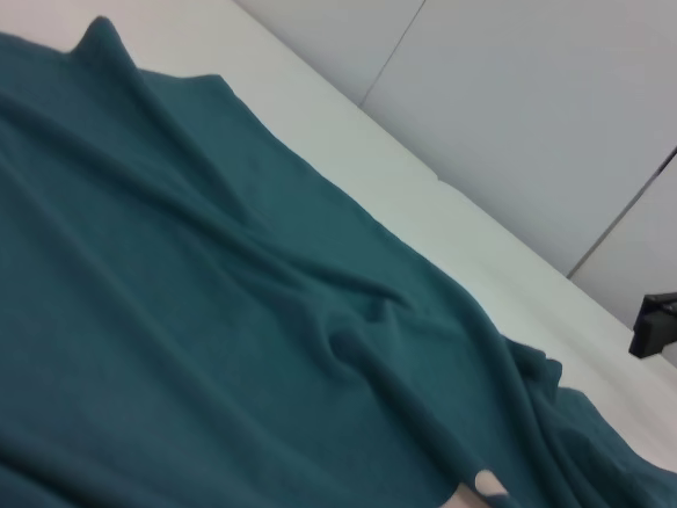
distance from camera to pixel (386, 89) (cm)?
About 102 cm

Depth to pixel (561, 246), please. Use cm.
About 90 cm

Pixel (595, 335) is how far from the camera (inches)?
About 28 in

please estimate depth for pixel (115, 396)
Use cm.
About 27 cm

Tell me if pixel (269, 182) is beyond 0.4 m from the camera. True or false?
True

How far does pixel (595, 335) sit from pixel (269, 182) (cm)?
About 38 cm

